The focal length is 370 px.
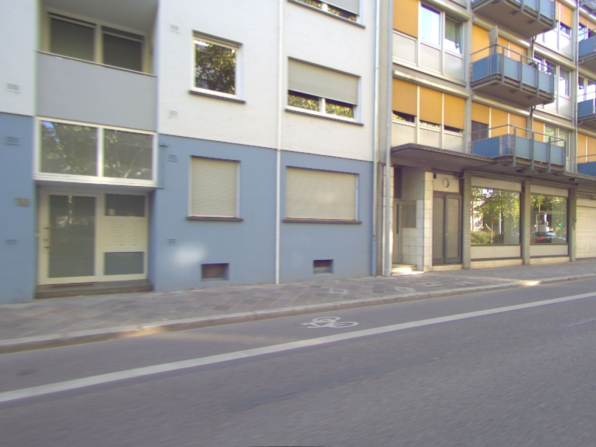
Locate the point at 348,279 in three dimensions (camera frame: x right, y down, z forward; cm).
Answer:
(140, 148, 1019)

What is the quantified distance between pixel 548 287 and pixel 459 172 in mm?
4812

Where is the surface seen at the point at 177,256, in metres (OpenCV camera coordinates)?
(-2.70, 0.72, 8.18)

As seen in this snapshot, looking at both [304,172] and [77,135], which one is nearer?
[77,135]

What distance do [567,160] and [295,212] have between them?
15.3 m

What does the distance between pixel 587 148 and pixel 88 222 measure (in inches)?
885

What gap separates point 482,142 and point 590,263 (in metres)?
7.70

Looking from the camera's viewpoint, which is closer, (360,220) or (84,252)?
(84,252)

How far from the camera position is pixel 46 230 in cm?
782

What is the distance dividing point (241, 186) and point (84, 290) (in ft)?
13.2

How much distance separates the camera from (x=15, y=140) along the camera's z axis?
6.67 m

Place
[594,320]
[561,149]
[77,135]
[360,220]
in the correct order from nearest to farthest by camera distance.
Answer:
[594,320] < [77,135] < [360,220] < [561,149]

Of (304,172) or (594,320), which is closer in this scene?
(594,320)

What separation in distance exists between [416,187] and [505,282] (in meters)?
3.86

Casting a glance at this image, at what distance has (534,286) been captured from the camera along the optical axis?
34.4 ft

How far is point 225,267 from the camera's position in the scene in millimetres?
8815

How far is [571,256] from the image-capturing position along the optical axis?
706 inches

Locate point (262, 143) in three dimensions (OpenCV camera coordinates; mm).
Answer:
(-900, -1925, 9234)

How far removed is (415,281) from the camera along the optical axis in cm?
1011

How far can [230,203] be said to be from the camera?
29.2ft

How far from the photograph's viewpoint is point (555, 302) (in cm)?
800

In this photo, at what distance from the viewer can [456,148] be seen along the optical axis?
1349cm

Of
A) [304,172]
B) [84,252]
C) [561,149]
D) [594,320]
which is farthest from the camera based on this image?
[561,149]
